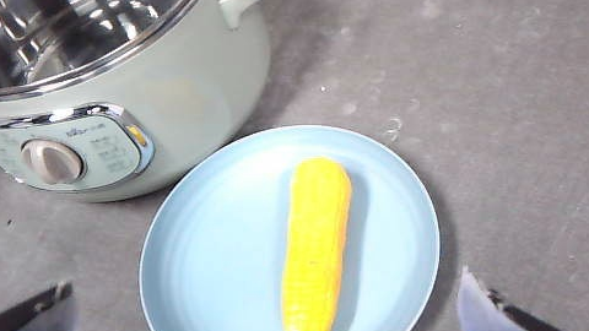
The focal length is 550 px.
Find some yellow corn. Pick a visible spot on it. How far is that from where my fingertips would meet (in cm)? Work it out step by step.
Where the fingertips would meet: pixel (272, 297), depth ≈ 13.4 cm
Yellow corn: pixel (317, 251), depth ≈ 33.7 cm
Ahead = object depth - fingertip depth = 33.7 - 13.4 = 20.3 cm
Right of the fingertips ≈ 2.7 cm
Down from the fingertips ≈ 1.2 cm
Straight-line distance = sqrt(ahead^2 + right^2 + down^2) = sqrt(20.3^2 + 2.7^2 + 1.2^2) = 20.5 cm
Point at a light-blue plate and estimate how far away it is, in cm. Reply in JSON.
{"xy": [203, 265], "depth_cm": 39.2}
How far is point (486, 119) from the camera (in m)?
0.410
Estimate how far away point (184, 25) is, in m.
0.354
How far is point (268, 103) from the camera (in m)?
0.479
